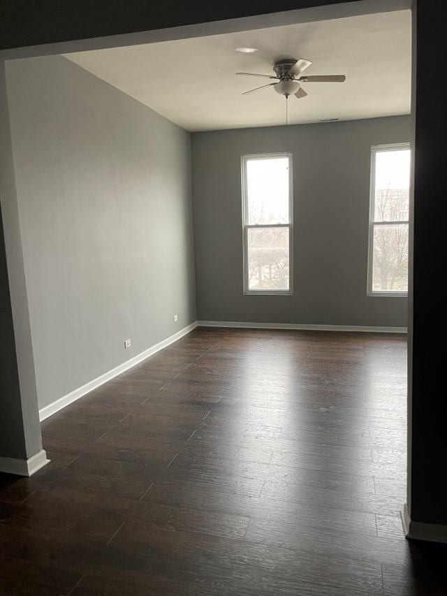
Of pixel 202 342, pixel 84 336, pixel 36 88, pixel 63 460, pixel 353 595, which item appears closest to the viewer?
pixel 353 595

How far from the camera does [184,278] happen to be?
20.8 feet

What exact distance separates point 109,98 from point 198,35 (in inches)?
98.8

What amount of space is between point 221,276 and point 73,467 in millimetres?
4300

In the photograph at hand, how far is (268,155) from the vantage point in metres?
6.23

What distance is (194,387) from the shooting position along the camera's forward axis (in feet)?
13.2

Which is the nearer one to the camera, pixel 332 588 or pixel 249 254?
pixel 332 588

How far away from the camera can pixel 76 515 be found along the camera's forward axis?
2.18m

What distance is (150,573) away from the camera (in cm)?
179

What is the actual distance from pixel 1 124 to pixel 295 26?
208 cm

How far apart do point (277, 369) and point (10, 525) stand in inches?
115

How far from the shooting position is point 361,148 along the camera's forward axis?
19.4ft

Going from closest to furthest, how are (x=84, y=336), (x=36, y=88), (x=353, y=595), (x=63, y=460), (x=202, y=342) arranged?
1. (x=353, y=595)
2. (x=63, y=460)
3. (x=36, y=88)
4. (x=84, y=336)
5. (x=202, y=342)

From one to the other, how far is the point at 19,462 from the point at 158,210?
11.6 ft

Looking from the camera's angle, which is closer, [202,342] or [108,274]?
[108,274]

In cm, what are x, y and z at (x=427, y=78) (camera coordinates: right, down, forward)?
(81, -87, 174)

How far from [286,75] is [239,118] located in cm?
190

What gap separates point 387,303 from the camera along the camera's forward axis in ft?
19.9

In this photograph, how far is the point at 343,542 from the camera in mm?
1942

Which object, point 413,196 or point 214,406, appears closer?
point 413,196

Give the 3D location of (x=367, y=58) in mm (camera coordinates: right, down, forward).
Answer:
(1226, -2037, 3699)

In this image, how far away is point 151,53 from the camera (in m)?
3.47

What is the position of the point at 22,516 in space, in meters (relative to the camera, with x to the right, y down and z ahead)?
(-1.01, 1.10, 2.18)
